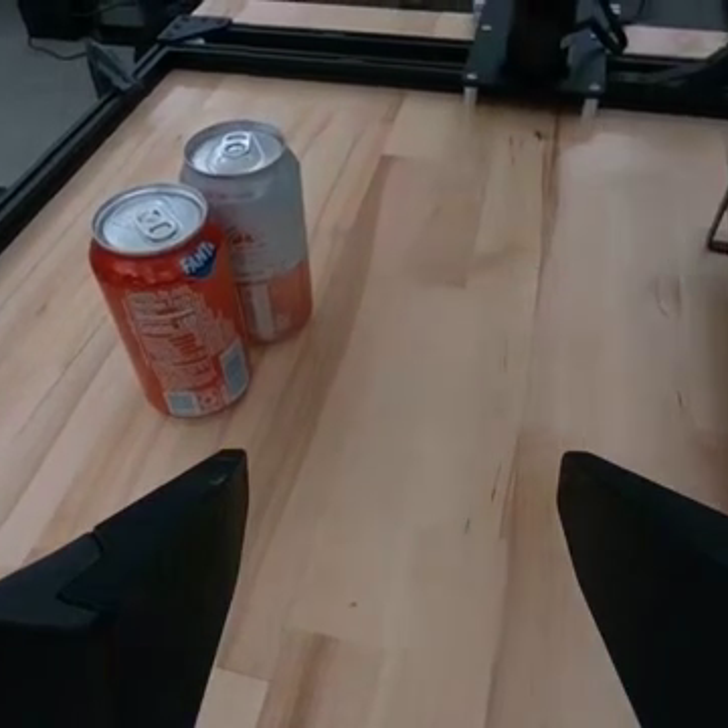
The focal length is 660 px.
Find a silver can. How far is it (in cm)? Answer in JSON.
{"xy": [249, 227], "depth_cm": 34.9}
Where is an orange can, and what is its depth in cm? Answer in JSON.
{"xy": [168, 298], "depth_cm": 30.3}
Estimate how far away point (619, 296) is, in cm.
43.4
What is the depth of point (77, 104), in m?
2.402
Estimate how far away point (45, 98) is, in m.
2.456
